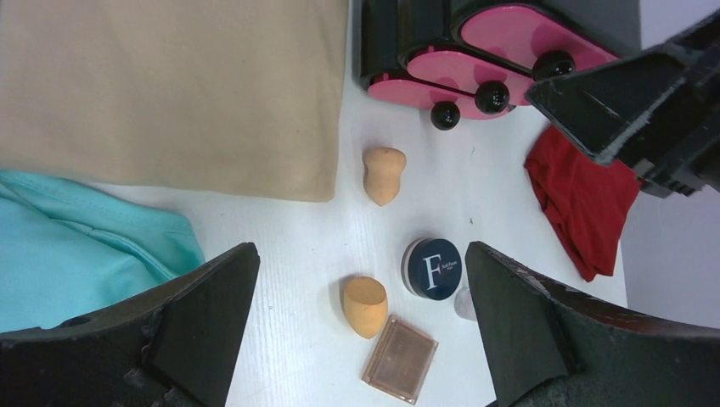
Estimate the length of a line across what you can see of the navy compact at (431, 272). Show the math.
Real span ≈ 6.0 cm
Opposite edges: (431, 238), (431, 298)
Span in pixels = 298 − 238 = 60 px
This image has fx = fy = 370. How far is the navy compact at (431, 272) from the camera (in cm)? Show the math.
Distance from the camera = focal length × real span ÷ span in pixels = 370 × 6.0 ÷ 60 = 37.0 cm
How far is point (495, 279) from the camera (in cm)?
11.8
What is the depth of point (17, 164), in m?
0.208
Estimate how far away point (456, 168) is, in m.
0.434
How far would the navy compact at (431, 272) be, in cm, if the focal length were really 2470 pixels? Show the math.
Distance from the camera = focal length × real span ÷ span in pixels = 2470 × 6.0 ÷ 60 = 247.0 cm
